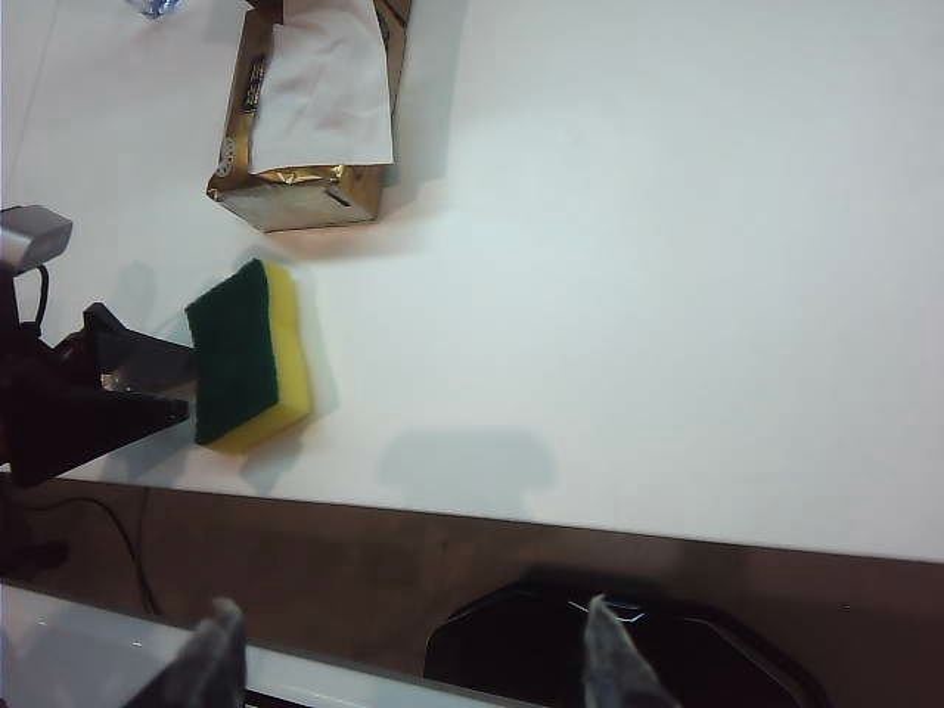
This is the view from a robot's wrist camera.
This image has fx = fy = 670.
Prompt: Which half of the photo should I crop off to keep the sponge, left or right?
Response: right

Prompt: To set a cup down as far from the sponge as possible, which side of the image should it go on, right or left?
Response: right

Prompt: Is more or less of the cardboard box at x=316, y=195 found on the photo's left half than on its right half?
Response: more

